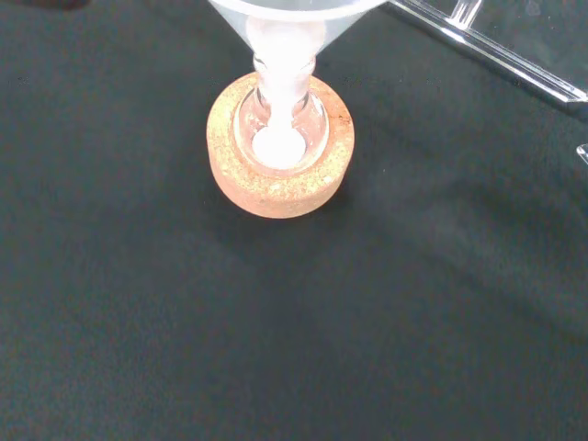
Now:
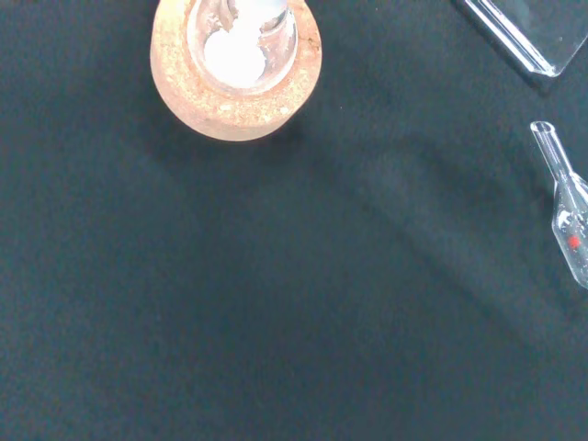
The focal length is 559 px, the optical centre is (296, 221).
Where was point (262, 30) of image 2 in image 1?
[293, 115]
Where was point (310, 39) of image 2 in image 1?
[340, 117]
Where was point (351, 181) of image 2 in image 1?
[407, 234]
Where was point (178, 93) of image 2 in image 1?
[233, 183]
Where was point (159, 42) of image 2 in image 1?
[212, 146]
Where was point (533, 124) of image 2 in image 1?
[579, 148]
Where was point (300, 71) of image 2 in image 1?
[336, 144]
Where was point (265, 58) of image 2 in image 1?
[304, 140]
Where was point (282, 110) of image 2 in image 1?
[325, 180]
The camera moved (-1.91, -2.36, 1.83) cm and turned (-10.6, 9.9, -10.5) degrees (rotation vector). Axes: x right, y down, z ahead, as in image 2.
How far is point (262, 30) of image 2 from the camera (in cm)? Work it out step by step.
Same point in image 1: (293, 115)
Lens distortion: small
Without the rotation = (293, 115) rotated by (10.6, -9.9, 10.5) degrees = (224, -7)
Disparity in x = 224 − 262 = -38 px
Pixels from centre = 224 − 296 = -72 px
Depth = (focal length × move right − pixels from centre × move ahead) ÷ disparity = (559 × (-1.91) − (-72) × 1.83) ÷ (-38) = (-1067.69 − (-131.76)) ÷ (-38) = -935.93 ÷ (-38) = 24.6 cm
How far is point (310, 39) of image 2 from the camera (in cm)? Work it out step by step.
Same point in image 1: (340, 117)
Lens distortion: small
Without the rotation = (340, 117) rotated by (10.6, -9.9, 10.5) degrees = (272, 7)
Disparity in x = 272 − 310 = -38 px
Pixels from centre = 272 − 296 = -24 px
Depth = (focal length × move right − pixels from centre × move ahead) ÷ disparity = (559 × (-1.91) − (-24) × 1.83) ÷ (-38) = (-1067.69 − (-43.92)) ÷ (-38) = -1023.77 ÷ (-38) = 26.9 cm
